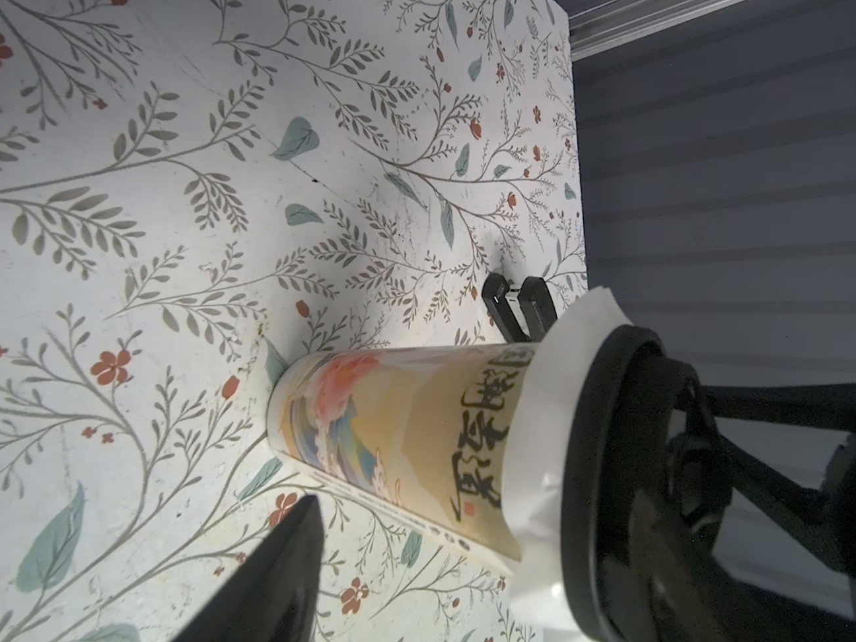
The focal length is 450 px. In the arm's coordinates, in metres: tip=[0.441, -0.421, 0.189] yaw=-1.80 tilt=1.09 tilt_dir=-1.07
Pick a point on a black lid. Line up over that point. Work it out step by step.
Black lid: pixel (609, 456)
Where the gripper would land: (160, 429)
Error right in the image ≈ 0.031 m
Error up in the image ≈ 0.008 m (as if seen from straight overhead; perspective puts the point's pixel below the landing spot)
Image right, in the arm's axes = (cos(yaw), sin(yaw)) = (cos(-1.80), sin(-1.80)) = (-0.227, -0.974)
Image up, in the arm's axes = (-sin(yaw), cos(yaw)) = (0.974, -0.227)
Move = error right × image right + error up × image up = 0.031 × (-0.227, -0.974) + 0.008 × (0.974, -0.227) = (0.001, -0.032) m
New position = tip + move = (0.441, -0.421) + (0.001, -0.032) = (0.442, -0.453) m
Length of the move = √(0.001² + (-0.032)²) = 0.032 m
Lined up already (within 0.02 m)? 0.032 ≥ 0.02, so no
